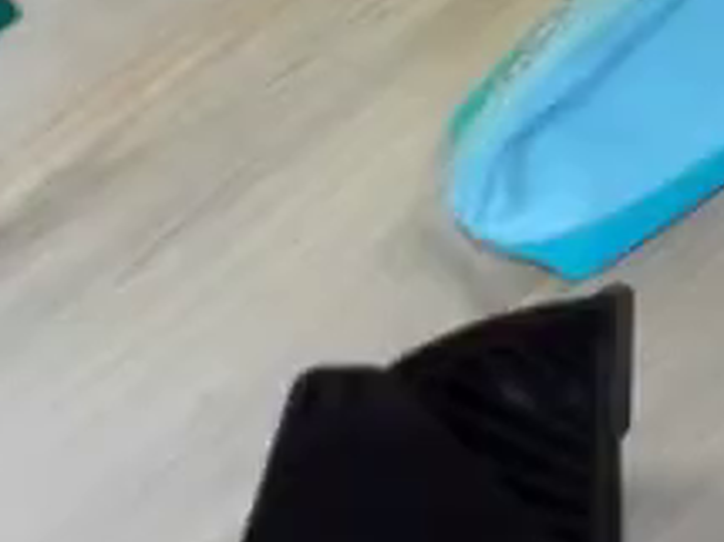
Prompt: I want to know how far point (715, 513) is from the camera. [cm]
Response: 40.1 cm

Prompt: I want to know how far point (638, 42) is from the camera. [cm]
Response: 34.5 cm

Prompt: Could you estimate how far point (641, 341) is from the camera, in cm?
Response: 41.7 cm

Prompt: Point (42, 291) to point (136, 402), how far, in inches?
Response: 2.0 in

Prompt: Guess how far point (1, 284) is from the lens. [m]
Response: 0.455 m

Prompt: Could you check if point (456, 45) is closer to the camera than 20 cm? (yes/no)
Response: No

